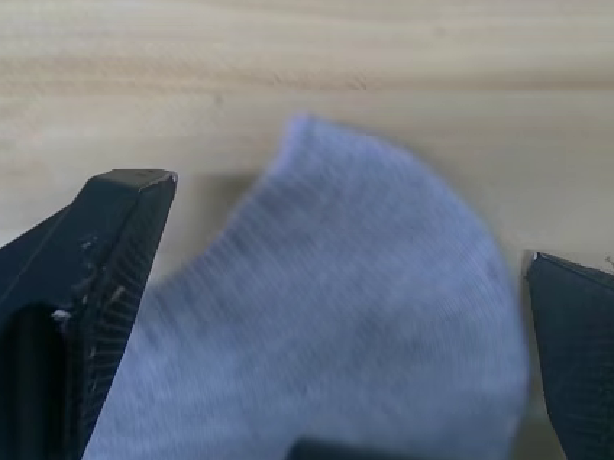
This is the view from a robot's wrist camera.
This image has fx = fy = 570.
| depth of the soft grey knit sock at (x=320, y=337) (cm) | 10.1 |
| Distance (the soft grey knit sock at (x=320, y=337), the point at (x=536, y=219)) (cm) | 4.9 |
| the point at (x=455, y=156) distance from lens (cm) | 11.5 |
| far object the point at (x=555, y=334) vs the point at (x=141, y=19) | point at (x=141, y=19) |
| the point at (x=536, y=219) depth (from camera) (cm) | 11.1 |
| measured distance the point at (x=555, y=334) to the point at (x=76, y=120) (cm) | 10.2 |
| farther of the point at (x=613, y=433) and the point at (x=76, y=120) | point at (x=76, y=120) |
